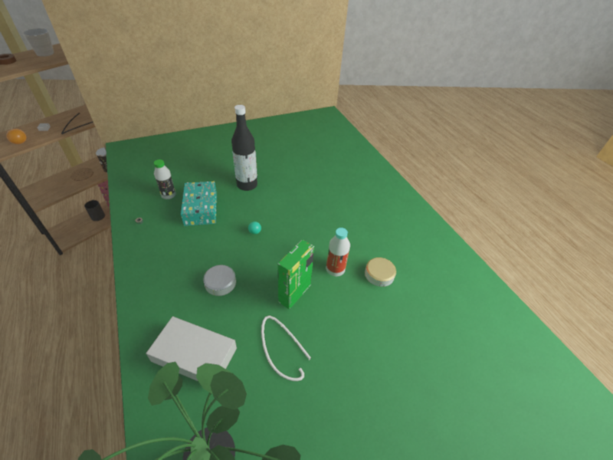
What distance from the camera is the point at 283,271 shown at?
0.84m

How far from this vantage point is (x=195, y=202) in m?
1.14

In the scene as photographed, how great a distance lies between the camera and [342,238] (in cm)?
93.0

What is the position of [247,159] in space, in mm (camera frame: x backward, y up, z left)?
(-1177, 237, 198)

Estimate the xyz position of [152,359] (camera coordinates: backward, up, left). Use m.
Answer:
(-0.812, -0.298, 0.356)

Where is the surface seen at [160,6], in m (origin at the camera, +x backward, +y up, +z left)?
(-1.201, 0.762, 0.498)

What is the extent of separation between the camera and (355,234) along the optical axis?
3.767ft

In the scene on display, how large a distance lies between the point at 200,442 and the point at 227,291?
1.447 feet

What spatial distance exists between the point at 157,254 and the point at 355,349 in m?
0.64

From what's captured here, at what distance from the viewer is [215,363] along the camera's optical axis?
0.79 meters

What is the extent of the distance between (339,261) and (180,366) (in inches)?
18.53

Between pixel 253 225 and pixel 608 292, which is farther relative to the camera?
pixel 608 292

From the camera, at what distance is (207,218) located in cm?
113.0

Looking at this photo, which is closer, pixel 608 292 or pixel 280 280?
pixel 280 280

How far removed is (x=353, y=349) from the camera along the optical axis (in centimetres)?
87.4

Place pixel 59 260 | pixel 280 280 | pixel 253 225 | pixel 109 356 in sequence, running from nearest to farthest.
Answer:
pixel 280 280, pixel 253 225, pixel 109 356, pixel 59 260

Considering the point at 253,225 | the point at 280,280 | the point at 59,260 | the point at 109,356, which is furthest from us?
the point at 59,260

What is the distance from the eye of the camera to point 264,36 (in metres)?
1.40

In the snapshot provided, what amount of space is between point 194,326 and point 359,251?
529 millimetres

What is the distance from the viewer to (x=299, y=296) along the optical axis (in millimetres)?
966

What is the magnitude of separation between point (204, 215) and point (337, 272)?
0.46 meters

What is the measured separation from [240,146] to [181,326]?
1.928ft
